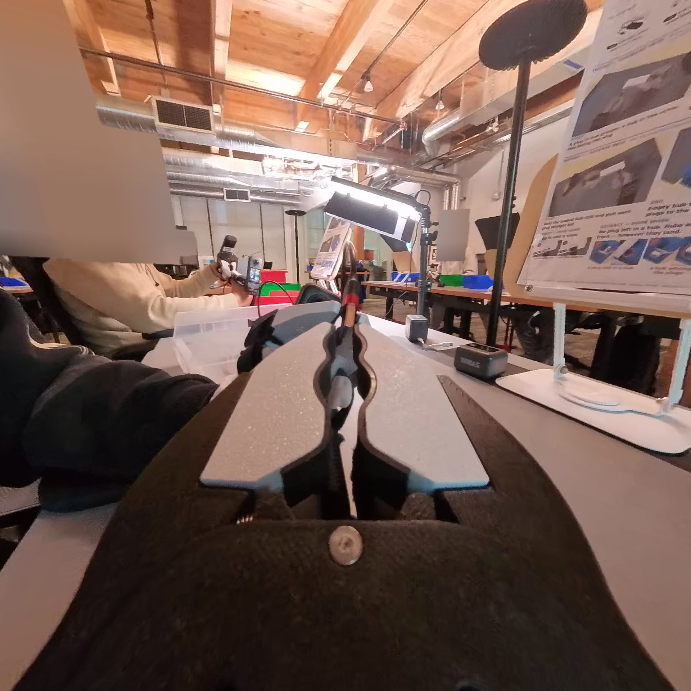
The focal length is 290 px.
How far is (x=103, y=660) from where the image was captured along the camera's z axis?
0.125ft

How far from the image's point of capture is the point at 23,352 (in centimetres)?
26.3

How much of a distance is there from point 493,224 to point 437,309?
1060 millimetres

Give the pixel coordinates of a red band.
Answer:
[351,299]

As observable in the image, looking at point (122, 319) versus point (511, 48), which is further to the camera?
point (511, 48)

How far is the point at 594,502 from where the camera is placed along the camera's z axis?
0.823ft

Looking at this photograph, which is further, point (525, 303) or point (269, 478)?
point (525, 303)

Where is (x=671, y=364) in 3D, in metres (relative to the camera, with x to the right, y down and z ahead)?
(2.159, 0.123, 1.921)

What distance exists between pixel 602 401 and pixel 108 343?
1208 mm

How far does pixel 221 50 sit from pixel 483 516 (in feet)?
14.59

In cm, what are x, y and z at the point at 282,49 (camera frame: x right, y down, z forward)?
(-76.1, -356.2, 349.3)

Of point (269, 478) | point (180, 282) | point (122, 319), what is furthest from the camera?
point (180, 282)

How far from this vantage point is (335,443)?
306mm

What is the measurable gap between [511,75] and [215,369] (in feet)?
13.55

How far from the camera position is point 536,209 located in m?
0.49

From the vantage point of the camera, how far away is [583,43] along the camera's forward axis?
2394 mm

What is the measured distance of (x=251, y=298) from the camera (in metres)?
0.96

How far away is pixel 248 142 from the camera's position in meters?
4.15
